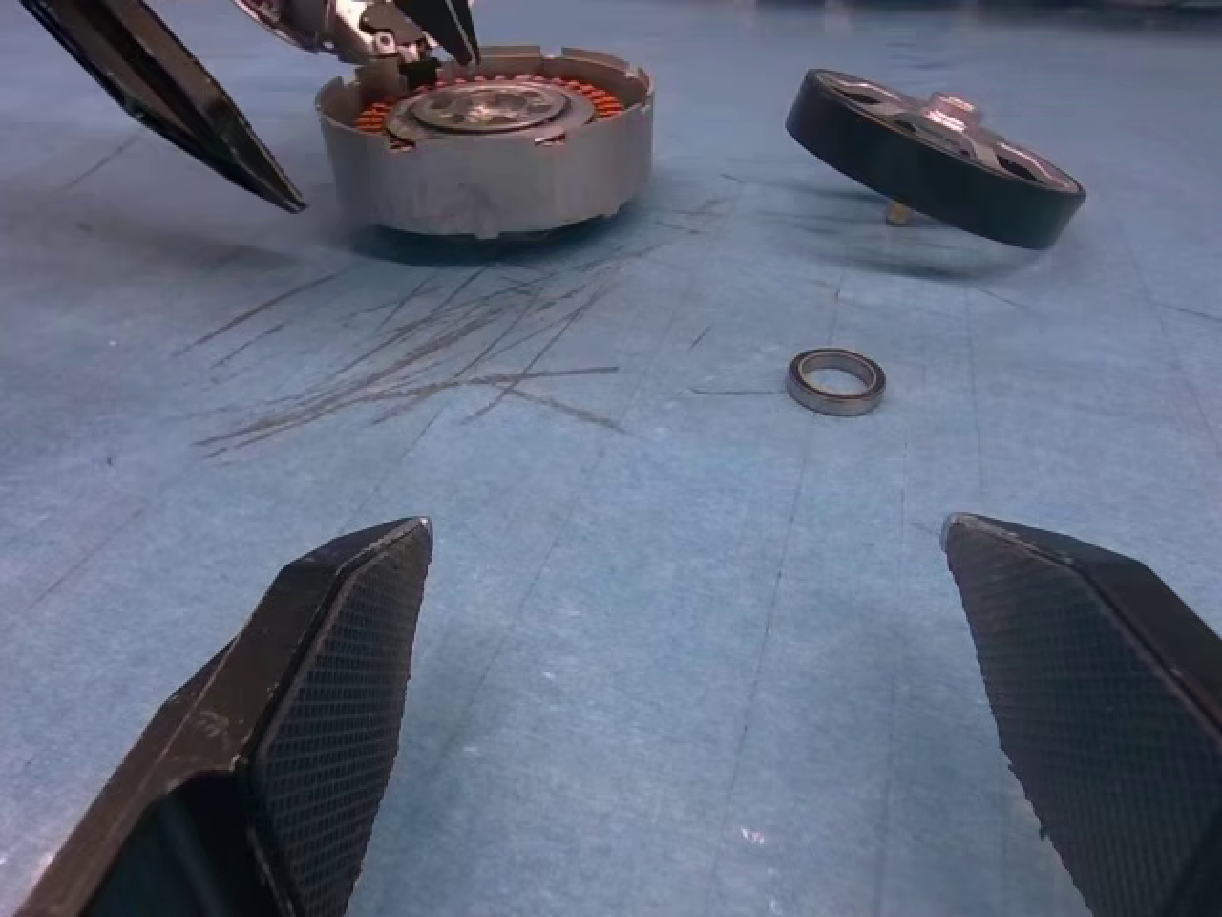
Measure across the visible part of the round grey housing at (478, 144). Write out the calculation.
True span: about 9.1 cm
Edges: (330, 164), (652, 122)
Span in pixels = sqrt((652 - 330)^2 + (164 - 122)^2) = 325 px
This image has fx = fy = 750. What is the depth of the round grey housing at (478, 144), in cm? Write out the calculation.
Depth = focal length * true span / span in pixels = 750 * 9.1 / 325 = 21.0 cm
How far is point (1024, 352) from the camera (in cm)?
17.9
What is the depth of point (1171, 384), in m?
0.170
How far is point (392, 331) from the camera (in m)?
0.183
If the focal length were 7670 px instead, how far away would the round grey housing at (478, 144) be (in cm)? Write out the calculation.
Depth = focal length * true span / span in pixels = 7670 * 9.1 / 325 = 214.8 cm
